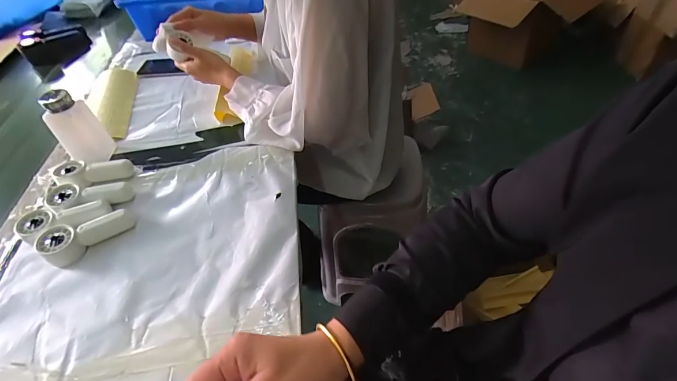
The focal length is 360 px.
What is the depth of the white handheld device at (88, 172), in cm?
56.2
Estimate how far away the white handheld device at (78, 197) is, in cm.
52.4
